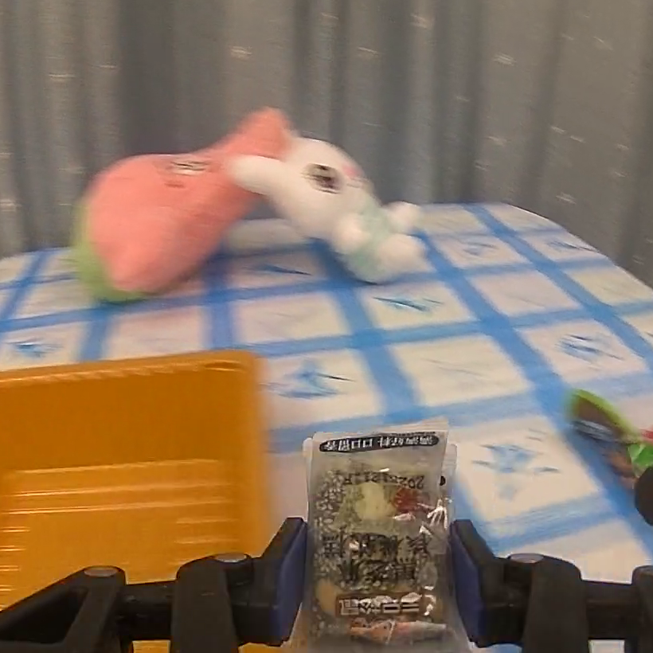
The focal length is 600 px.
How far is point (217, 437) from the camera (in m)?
0.368
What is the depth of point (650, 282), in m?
1.141
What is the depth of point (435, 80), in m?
0.703
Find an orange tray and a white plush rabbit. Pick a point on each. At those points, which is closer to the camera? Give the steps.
Orange tray: pixel (133, 463), depth ≈ 36.3 cm
White plush rabbit: pixel (314, 187), depth ≈ 50.5 cm
Comparison: 36.3 < 50.5
Answer: orange tray
